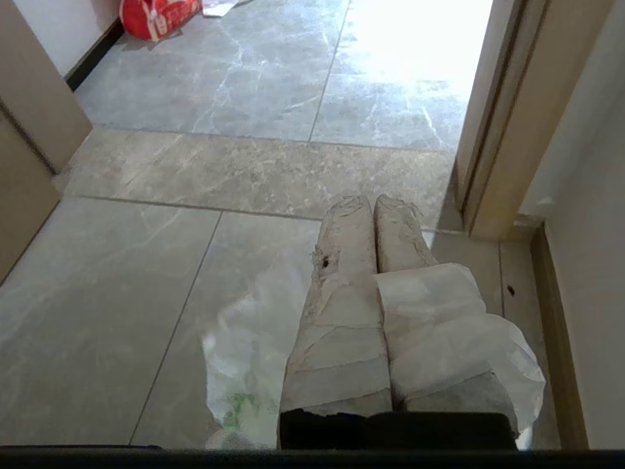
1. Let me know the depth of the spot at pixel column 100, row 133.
1.19 m.
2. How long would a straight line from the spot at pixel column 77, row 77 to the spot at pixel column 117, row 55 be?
0.16 m.
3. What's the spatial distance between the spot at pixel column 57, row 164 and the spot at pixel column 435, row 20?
1.22 m.
